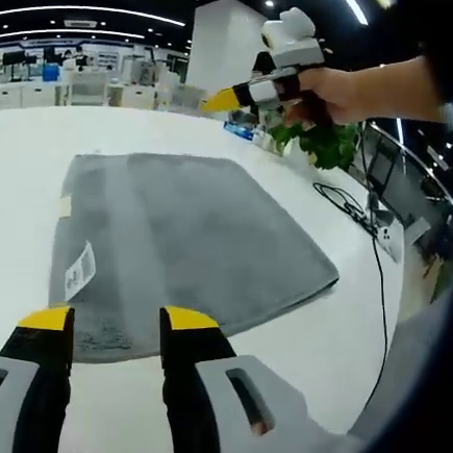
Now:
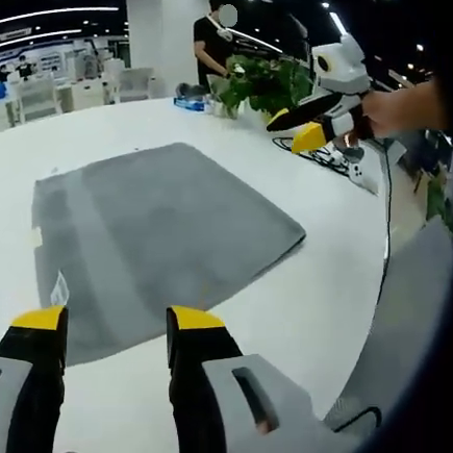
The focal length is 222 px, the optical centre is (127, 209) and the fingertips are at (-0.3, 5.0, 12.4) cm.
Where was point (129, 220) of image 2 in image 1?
[168, 217]
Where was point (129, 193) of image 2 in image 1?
[173, 191]
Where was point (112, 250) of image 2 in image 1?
[147, 242]
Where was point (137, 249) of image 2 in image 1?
[174, 249]
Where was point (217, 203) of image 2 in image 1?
[259, 225]
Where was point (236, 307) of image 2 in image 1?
[266, 334]
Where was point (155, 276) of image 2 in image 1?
[188, 284]
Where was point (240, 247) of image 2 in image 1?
[277, 274]
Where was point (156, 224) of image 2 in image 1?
[197, 229]
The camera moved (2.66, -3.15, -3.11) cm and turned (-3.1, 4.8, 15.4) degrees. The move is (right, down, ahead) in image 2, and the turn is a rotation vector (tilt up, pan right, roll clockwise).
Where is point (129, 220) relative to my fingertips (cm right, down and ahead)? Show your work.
In image 1: (168, 217)
Lens distortion: small
With the camera's turn undone = (168, 217) rotated by (3.1, -4.8, -15.4) degrees = (148, 197)
Disparity in y = 197 - 220 = -23 px
Pixels from centre = 197 - 209 = -12 px
Depth = (focal length * move down - pixels from centre * move ahead) / disparity = (222 * (-3.15) - (-12) * (-3.11)) / (-23) = (-699.3 - 37.32) / (-23) = -736.62 / (-23) = 32.0 cm
Right of the camera = (x - centre x) * depth / focal length = (129 - 127) * 32.0 / 222 = 0.3 cm
Down from the camera = (y - centre y) * depth / focal length = (220 - 209) * 32.0 / 222 = 1.6 cm
From the fingertips = (right, down, depth) - fingertips = (0.3, 1.6, 32.0) - (-0.3, 5.0, 12.4) = (0.6, -3.4, 19.6) cm
Between the fingers? no
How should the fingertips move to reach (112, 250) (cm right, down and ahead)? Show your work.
In image 1: (147, 242)
Lens distortion: small
With the camera's turn undone = (147, 242) rotated by (3.1, -4.8, -15.4) degrees = (135, 226)
Disparity in y = 226 - 250 = -24 px
Pixels from centre = 226 - 209 = 17 px
Depth = (focal length * move down - pixels from centre * move ahead) / disparity = (222 * (-3.15) - 17 * (-3.11)) / (-24) = (-699.3 - (-52.87)) / (-24) = -646.43 / (-24) = 26.9 cm
Right of the camera = (x - centre x) * depth / focal length = (112 - 127) * 26.9 / 222 = -1.8 cm
Down from the camera = (y - centre y) * depth / focal length = (250 - 209) * 26.9 / 222 = 5.0 cm
From the fingertips = (right, down, depth) - fingertips = (-1.8, 5.0, 26.9) - (-0.3, 5.0, 12.4) = (-1.5, 0.0, 14.5) cm
Between the fingers? no
